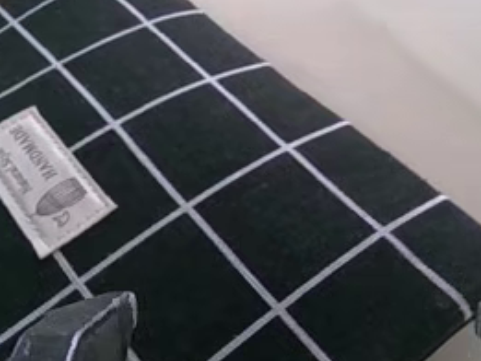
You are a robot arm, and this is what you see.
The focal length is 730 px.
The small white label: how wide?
24 mm
